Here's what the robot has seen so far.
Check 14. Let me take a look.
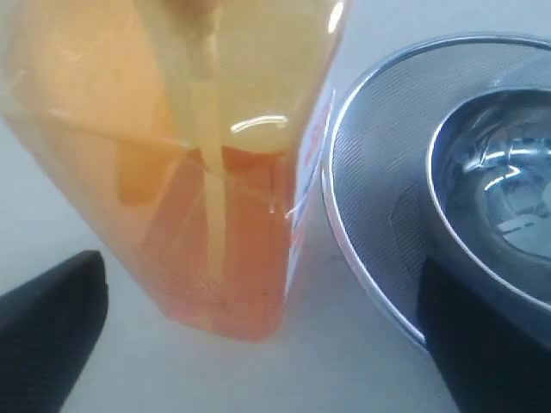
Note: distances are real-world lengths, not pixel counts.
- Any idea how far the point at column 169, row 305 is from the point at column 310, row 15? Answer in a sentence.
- The straight-line distance between the point at column 169, row 305 and the point at column 310, row 15 is 11.5 inches.
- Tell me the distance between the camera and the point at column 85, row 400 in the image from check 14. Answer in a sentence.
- The point at column 85, row 400 in the image from check 14 is at a depth of 9.4 inches.
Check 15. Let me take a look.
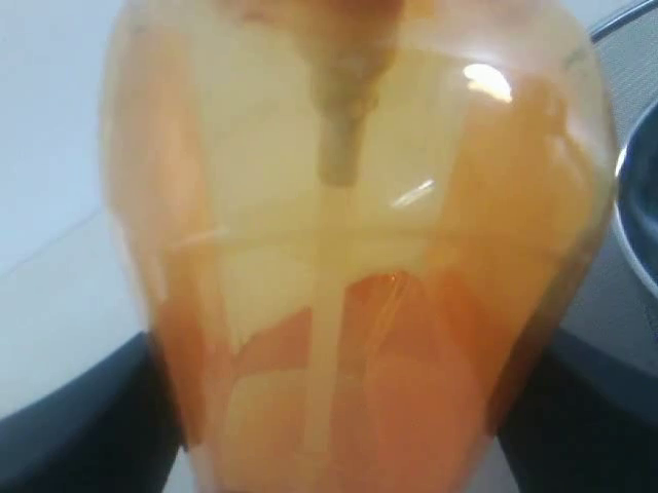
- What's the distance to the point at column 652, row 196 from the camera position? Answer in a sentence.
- Along the camera's viewing axis, the point at column 652, row 196 is 7.3 inches out.
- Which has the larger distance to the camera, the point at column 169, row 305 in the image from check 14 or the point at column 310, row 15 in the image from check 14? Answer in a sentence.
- Of the point at column 169, row 305 in the image from check 14 and the point at column 310, row 15 in the image from check 14, the one with the larger depth is the point at column 310, row 15 in the image from check 14.
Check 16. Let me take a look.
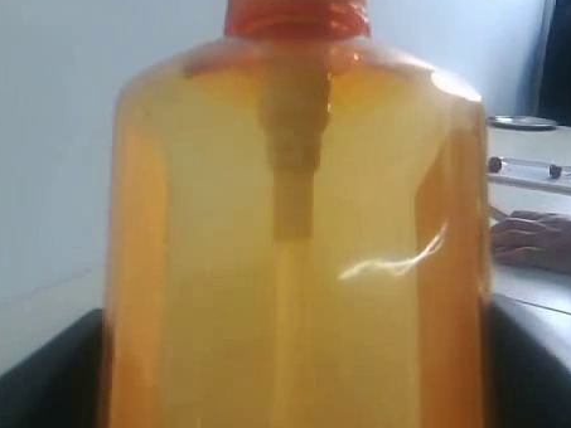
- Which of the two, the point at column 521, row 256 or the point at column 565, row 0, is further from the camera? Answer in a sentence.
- Of the pair the point at column 521, row 256 and the point at column 565, row 0, the one farther out is the point at column 565, row 0.
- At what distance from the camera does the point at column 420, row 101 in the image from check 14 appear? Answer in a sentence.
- The range from the camera to the point at column 420, row 101 in the image from check 14 is 10.3 inches.
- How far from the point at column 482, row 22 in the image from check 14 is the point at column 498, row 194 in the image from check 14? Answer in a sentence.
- The Euclidean distance from the point at column 498, row 194 in the image from check 14 to the point at column 482, row 22 in the image from check 14 measures 8.7 inches.
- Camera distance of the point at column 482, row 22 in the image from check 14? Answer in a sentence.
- The point at column 482, row 22 in the image from check 14 appears at a camera distance of 15.4 inches.
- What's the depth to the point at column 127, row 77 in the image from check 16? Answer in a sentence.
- The camera is separated from the point at column 127, row 77 in the image from check 16 by 26.2 inches.
